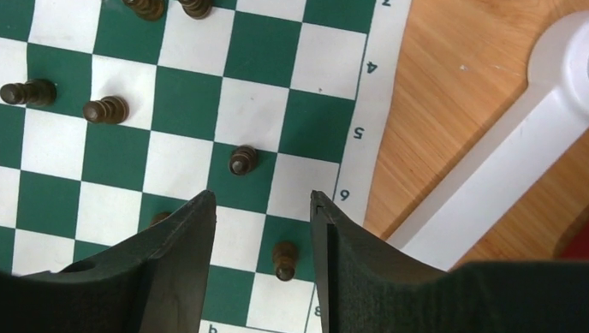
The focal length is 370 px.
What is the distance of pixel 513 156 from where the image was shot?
19.5cm

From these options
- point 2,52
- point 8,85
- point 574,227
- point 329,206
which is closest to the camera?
point 329,206

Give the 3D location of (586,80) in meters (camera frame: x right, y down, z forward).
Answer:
(0.141, -0.042, 0.182)

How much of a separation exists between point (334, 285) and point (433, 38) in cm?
16.5

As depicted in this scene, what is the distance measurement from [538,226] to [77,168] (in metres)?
0.273

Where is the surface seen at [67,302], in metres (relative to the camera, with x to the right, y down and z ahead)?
(-0.029, 0.017, 0.046)

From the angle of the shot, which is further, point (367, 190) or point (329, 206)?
point (367, 190)

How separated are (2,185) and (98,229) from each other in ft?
0.207

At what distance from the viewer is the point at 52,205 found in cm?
21.3

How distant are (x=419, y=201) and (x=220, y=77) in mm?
135

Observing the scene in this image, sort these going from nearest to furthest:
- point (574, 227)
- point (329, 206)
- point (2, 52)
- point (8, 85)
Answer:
point (329, 206) → point (8, 85) → point (2, 52) → point (574, 227)

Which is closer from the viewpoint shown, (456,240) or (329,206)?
(329,206)

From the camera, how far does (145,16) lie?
0.189 meters

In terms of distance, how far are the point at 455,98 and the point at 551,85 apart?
1.75 inches

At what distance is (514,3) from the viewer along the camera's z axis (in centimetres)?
20.1

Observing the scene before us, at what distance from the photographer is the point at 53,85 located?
0.199 metres

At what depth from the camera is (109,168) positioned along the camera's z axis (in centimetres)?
21.0

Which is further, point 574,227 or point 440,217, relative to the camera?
point 574,227

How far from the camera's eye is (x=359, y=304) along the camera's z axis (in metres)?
0.062

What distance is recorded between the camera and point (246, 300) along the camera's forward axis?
22.7 cm

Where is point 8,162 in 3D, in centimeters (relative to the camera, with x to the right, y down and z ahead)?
(-16.9, -0.2, 20.8)

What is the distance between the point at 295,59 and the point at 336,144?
52 millimetres

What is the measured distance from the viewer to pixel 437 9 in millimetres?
200
